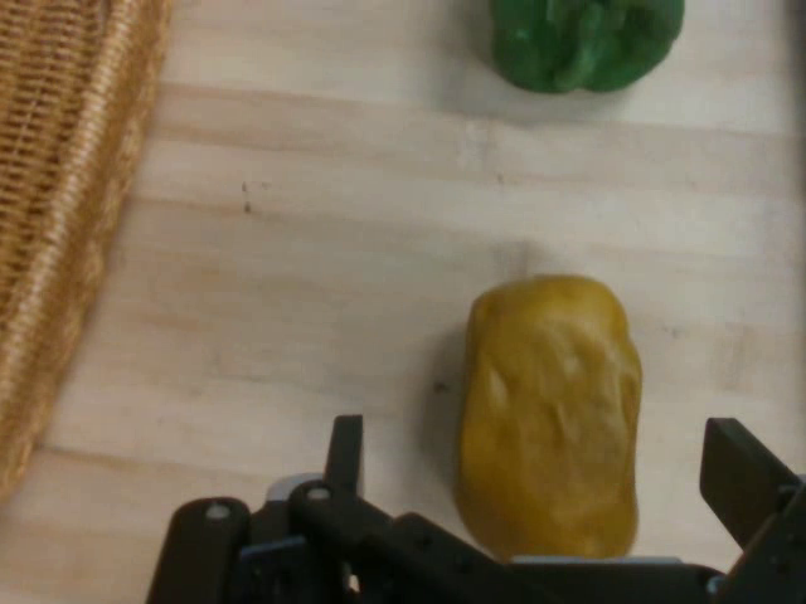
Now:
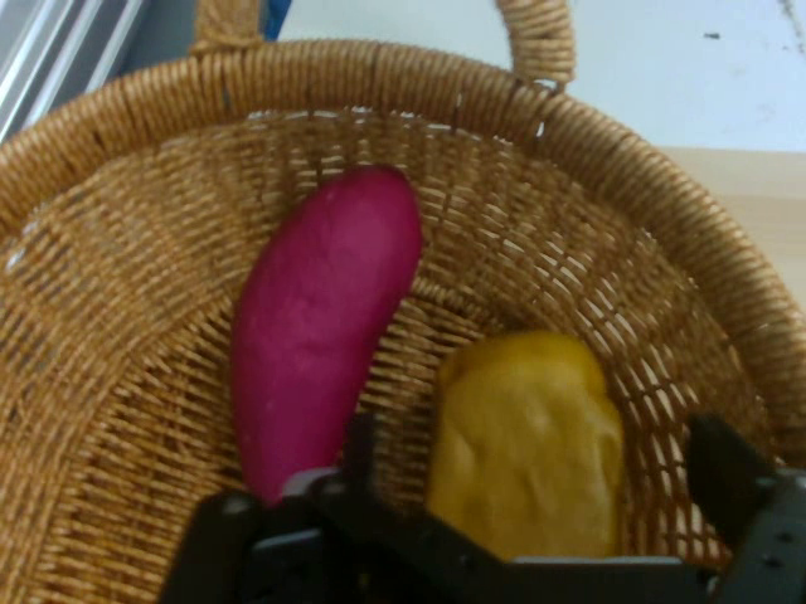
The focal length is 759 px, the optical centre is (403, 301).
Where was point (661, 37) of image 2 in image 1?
out of view
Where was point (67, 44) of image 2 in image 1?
out of view
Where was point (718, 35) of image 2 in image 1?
out of view
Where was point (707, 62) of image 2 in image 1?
out of view
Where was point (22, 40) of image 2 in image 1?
out of view
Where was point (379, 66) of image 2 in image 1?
out of view
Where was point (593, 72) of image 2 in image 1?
out of view
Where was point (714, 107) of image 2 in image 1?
out of view
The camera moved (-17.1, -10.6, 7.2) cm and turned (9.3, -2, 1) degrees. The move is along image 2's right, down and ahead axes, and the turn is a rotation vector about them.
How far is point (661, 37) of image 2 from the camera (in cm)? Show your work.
Match in image 1: out of view, so can't triangulate
Estimated depth ≈ 32.3 cm
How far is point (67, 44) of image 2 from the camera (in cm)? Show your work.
Match in image 1: out of view, so can't triangulate
Estimated depth ≈ 40.7 cm
